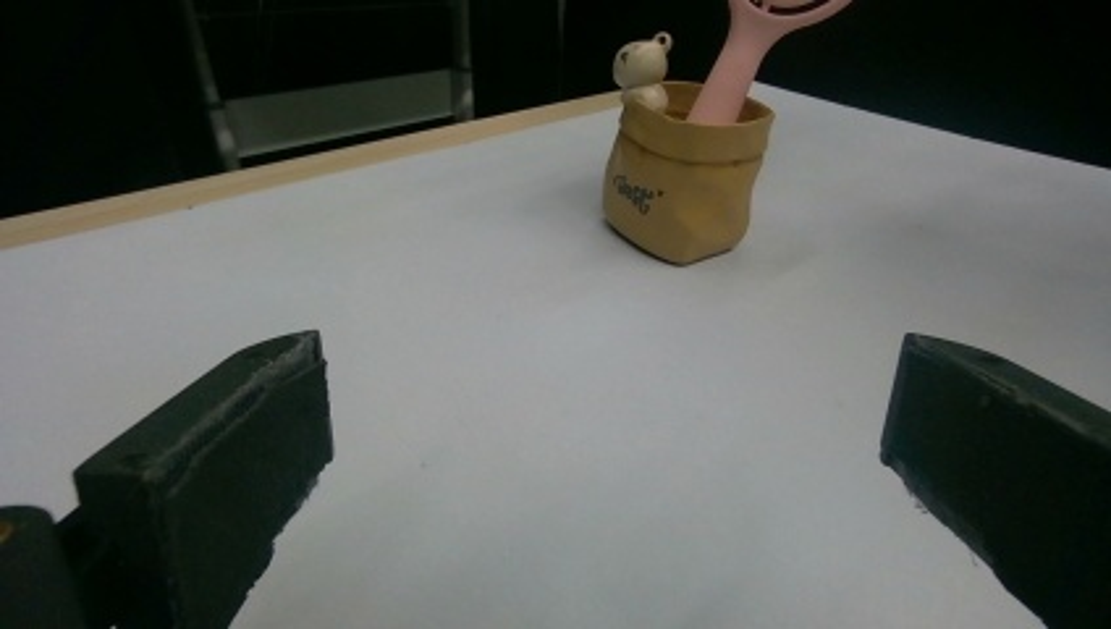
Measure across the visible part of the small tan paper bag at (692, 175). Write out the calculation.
Actual span ≈ 7.5 cm
Edge pixels: (612, 156), (750, 189)
Apparent span = √((750 − 612)² + (189 − 156)²) = 142 px
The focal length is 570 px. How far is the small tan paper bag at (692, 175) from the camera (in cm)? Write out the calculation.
Depth = focal length × actual span ÷ apparent span = 570 × 7.5 ÷ 142 = 30.1 cm
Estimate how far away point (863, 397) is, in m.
0.237
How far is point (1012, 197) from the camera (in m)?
0.419
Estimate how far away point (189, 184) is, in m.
0.411
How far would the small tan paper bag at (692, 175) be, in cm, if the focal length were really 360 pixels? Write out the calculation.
Depth = focal length × actual span ÷ apparent span = 360 × 7.5 ÷ 142 = 19.0 cm
